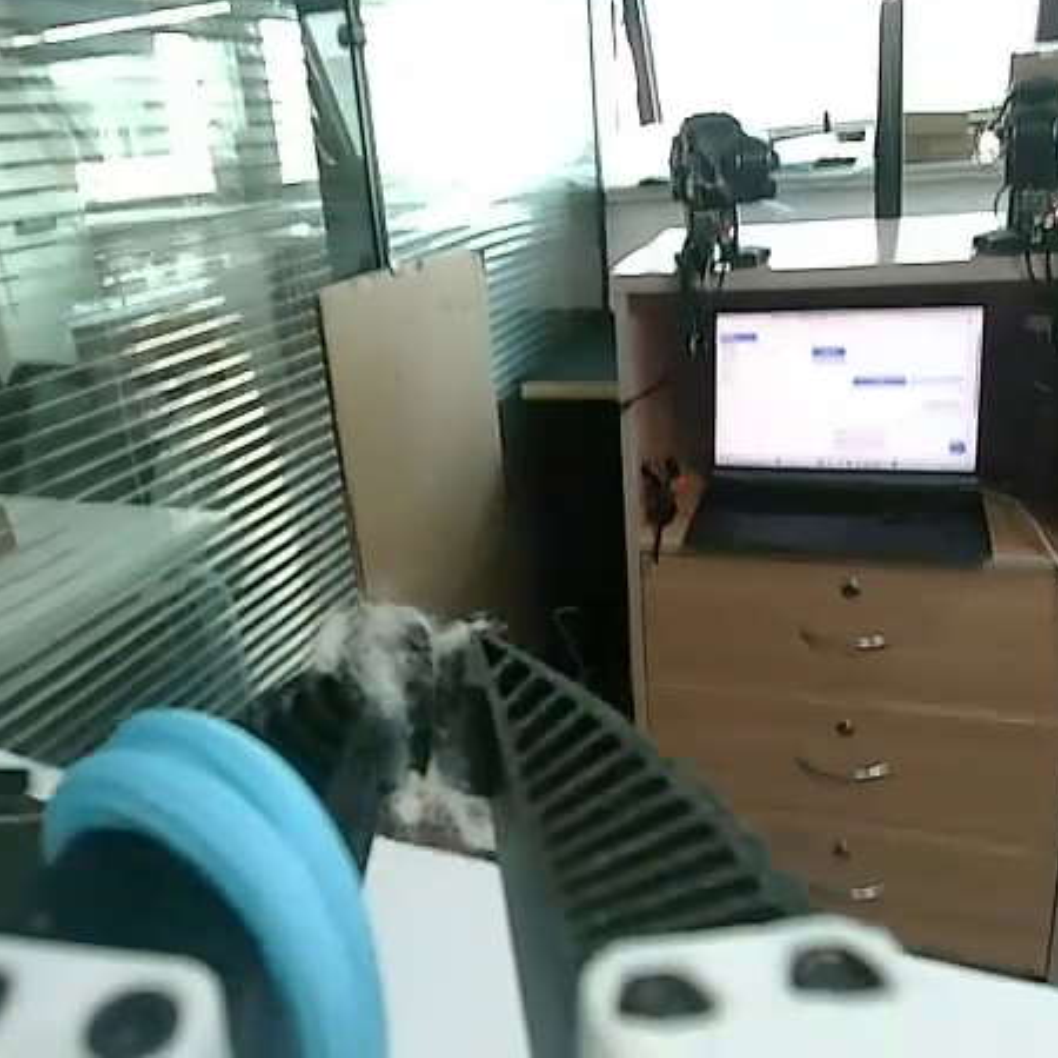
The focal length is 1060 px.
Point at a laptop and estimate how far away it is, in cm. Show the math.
Location: (847, 412)
Opposite edges: (713, 436), (976, 436)
Size in pixels = 976 - 713 = 263 px
True size ~ 33.0 cm
Depth = focal length * true size / size in pixels = 1060 * 33.0 / 263 = 133.0 cm
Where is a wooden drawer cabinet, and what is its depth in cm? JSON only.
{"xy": [847, 708], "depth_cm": 130.4}
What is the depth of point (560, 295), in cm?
200.4
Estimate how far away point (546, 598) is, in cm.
189.2
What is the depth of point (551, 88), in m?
1.939
